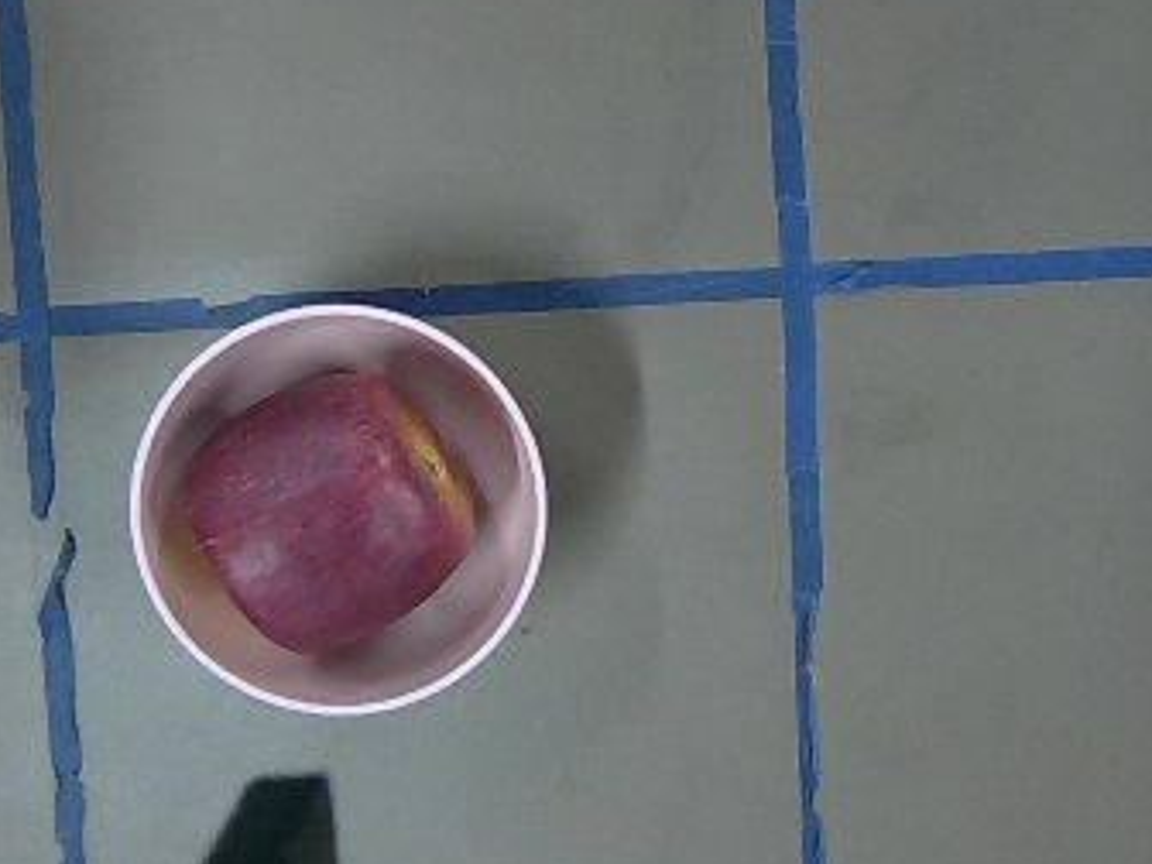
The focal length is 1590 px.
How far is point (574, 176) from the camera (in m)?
0.51
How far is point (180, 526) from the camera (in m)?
0.47
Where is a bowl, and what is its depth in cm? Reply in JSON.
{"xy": [423, 653], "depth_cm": 47.7}
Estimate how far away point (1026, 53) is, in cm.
50.4
